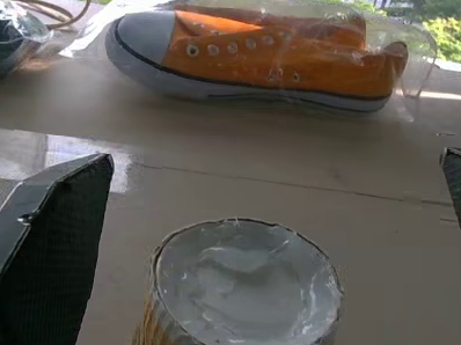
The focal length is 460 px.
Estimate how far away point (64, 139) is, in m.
0.306
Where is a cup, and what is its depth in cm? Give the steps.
Position in the image: (243, 302)
Edge pixels: (145, 306), (341, 306)
Size in pixels = 341 - 145 = 196 px
Physical size: about 4.9 cm
Depth = focal length * physical size / size in pixels = 460 * 4.9 / 196 = 11.5 cm
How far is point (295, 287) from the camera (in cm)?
11.7
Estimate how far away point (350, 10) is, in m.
0.457
